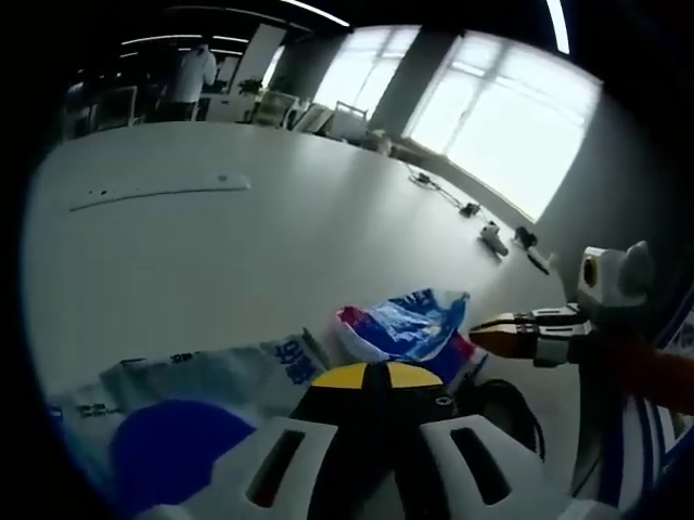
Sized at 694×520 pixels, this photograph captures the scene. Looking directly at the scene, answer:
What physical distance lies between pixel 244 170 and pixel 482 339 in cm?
41.3

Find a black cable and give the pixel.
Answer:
(504,399)

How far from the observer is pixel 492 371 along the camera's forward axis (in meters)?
0.206

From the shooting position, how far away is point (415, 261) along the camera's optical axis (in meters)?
0.319

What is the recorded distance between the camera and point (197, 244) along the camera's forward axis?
6.64 inches

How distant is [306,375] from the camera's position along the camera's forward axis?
0.396 feet

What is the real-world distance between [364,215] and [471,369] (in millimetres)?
277

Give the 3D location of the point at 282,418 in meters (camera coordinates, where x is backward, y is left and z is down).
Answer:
(-0.061, 0.030, 0.051)

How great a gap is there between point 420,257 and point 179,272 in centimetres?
30.3

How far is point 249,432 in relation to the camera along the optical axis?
0.265 ft

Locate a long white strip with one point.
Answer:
(163, 192)

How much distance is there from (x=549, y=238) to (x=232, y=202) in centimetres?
215.5

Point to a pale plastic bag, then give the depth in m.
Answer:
[206,374], 0.091 m

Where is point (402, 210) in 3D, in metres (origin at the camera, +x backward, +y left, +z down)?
(-0.474, -0.068, -0.119)

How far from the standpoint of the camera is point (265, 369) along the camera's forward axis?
0.371 ft

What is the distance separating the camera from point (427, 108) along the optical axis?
2.081m

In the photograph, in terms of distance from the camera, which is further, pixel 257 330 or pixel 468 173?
pixel 468 173

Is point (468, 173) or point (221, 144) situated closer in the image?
point (221, 144)

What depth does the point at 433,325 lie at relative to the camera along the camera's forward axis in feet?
0.625
